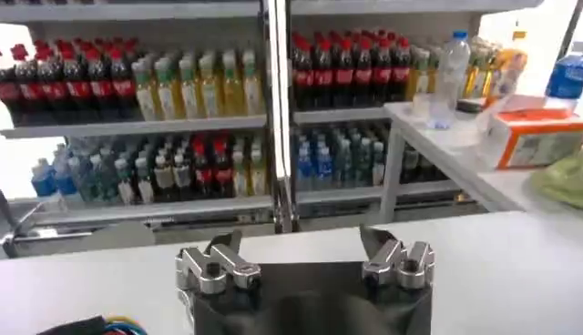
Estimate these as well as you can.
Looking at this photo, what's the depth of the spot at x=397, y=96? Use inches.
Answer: The distance between the lens and the spot at x=397, y=96 is 43.9 in.
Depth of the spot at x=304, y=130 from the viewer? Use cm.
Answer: The spot at x=304, y=130 appears at a camera distance of 131.0 cm.
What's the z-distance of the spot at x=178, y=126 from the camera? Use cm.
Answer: The spot at x=178, y=126 is at a depth of 102.9 cm.
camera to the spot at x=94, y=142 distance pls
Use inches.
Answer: The estimated depth of the spot at x=94, y=142 from the camera is 48.0 in.
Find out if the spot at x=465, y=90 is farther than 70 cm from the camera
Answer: yep
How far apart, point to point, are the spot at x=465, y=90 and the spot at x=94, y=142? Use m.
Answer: Straight-line distance, the spot at x=465, y=90 to the spot at x=94, y=142: 1.466 m.
